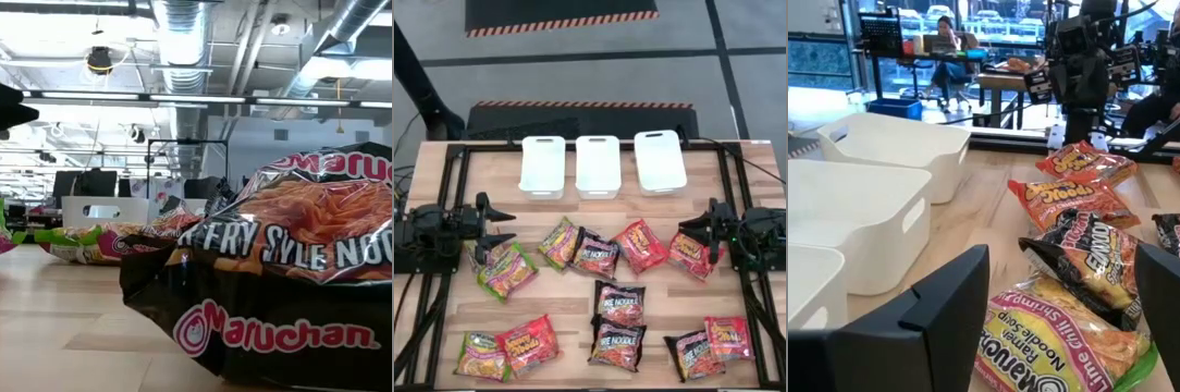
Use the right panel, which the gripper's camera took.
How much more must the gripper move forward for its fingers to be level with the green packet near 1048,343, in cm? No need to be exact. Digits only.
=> 10
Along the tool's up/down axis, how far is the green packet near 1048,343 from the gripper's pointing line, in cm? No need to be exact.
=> 13 down
